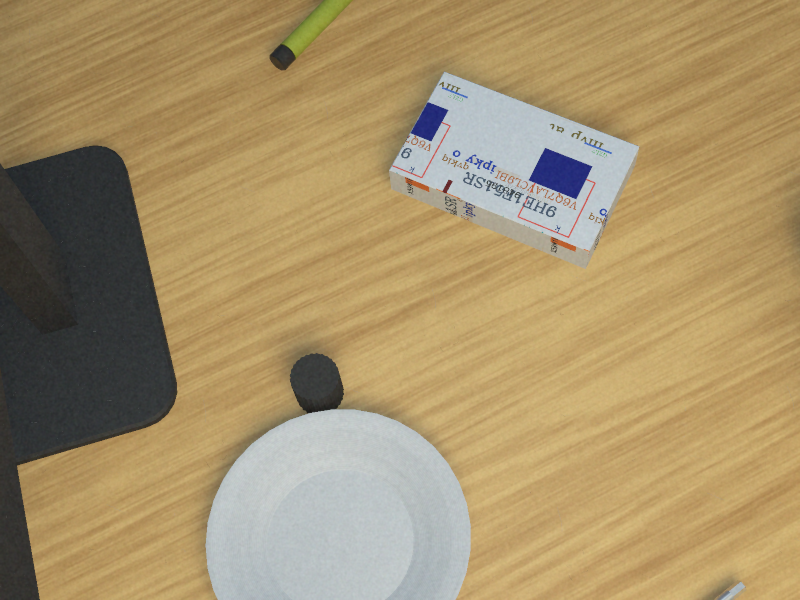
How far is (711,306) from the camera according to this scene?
0.835 metres

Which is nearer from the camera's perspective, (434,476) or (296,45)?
(434,476)

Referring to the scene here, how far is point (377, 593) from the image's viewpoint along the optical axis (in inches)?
30.21

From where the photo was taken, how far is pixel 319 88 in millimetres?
920

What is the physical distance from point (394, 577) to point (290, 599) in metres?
0.065

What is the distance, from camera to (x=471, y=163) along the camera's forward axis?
855 mm

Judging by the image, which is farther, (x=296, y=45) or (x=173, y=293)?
(x=296, y=45)

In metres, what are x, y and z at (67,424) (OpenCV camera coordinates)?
(-0.218, 0.082, 0.816)

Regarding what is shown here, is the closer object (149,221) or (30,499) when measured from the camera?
(30,499)

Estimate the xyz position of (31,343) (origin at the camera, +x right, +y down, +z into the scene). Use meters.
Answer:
(-0.249, 0.029, 0.840)

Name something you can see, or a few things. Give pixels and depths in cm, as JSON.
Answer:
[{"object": "plate", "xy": [339, 515], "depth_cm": 78.8}, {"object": "box", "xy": [514, 168], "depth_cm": 85.2}]

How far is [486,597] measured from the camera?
0.767 m

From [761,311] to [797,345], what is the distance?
0.032 meters

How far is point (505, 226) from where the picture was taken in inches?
33.45

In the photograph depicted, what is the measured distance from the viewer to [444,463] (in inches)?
30.76

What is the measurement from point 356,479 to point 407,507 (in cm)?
3.8

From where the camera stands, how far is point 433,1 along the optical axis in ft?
3.103

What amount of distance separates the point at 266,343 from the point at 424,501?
155 millimetres
